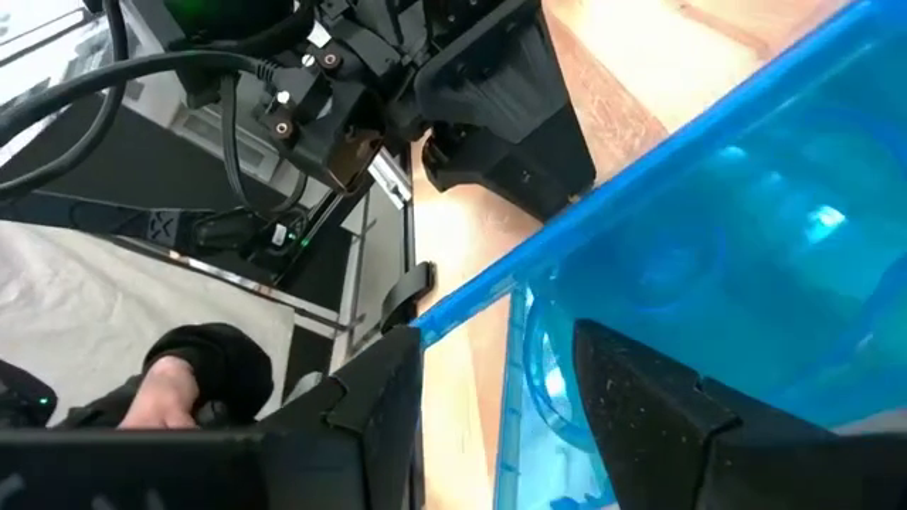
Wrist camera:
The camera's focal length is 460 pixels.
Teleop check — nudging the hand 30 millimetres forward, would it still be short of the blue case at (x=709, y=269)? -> Yes
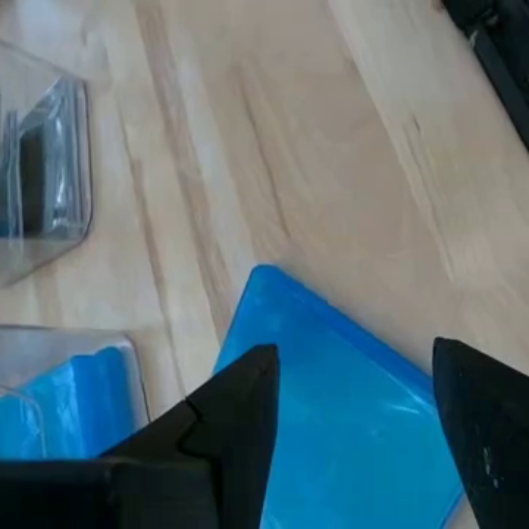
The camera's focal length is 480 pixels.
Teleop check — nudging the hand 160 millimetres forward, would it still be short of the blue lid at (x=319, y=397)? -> No
